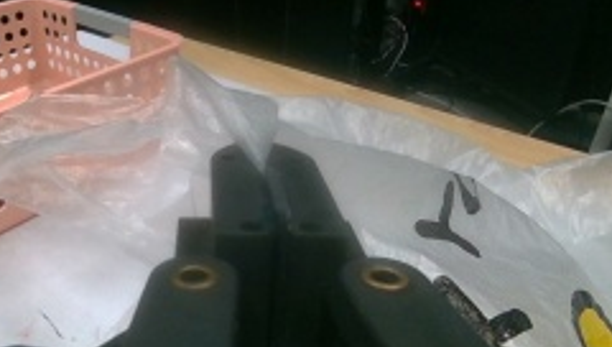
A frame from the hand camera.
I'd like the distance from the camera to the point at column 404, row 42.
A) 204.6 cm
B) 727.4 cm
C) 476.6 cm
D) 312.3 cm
A
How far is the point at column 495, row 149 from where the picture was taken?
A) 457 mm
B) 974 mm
A
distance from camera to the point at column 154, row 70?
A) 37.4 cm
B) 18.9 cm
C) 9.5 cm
A
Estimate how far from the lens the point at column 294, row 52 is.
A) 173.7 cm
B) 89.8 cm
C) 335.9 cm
A
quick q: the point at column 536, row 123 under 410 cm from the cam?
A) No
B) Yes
B
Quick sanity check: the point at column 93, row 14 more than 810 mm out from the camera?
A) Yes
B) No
B
